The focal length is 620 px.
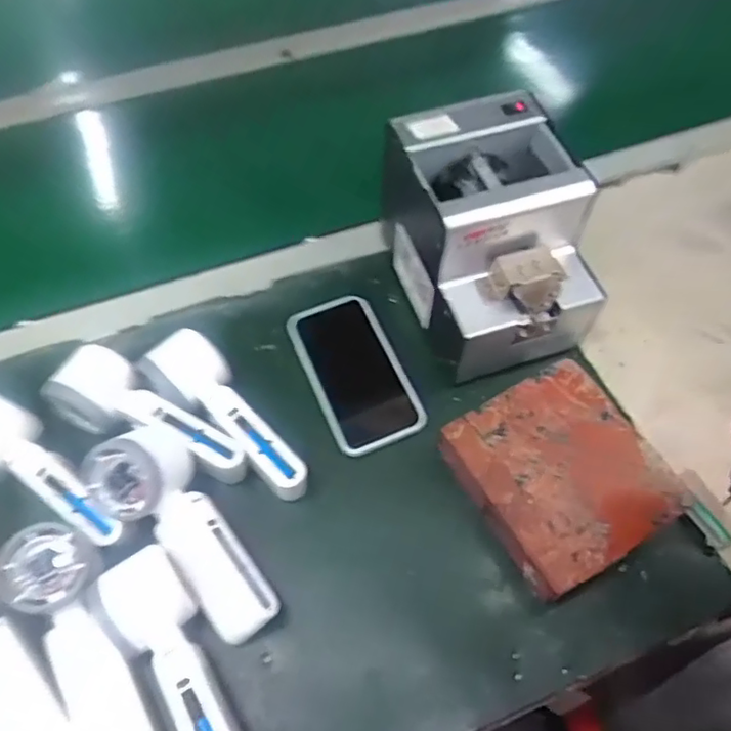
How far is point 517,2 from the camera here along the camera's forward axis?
0.846m

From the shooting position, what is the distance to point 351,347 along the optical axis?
550 millimetres

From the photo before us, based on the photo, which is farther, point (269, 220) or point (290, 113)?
point (269, 220)

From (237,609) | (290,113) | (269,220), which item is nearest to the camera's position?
(237,609)

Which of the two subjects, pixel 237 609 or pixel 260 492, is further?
pixel 260 492

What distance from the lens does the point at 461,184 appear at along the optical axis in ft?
1.739

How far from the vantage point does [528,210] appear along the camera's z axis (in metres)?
0.460

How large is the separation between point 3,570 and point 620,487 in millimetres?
425

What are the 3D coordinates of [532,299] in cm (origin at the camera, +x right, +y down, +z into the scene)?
(13.1, -5.2, 48.6)

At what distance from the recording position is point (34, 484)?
17.72 inches

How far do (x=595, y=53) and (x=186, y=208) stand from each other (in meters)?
0.729

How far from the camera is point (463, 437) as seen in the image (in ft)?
1.548

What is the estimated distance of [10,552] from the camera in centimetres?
40.8

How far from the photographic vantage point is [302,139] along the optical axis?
3.006 feet

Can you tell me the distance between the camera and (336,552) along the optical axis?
1.540 feet

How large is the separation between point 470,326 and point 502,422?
3.07 inches

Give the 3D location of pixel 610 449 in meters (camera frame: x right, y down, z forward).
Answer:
(0.184, 0.063, 0.467)

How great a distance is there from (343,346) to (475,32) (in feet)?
1.886

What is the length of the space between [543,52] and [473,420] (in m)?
0.792

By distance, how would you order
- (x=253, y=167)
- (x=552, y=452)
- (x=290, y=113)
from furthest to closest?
(x=253, y=167) → (x=290, y=113) → (x=552, y=452)

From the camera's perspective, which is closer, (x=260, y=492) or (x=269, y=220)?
(x=260, y=492)

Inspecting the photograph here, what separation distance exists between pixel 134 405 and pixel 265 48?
52.8cm

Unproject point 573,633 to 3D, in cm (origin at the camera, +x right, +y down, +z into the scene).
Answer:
(14.6, 18.8, 43.6)
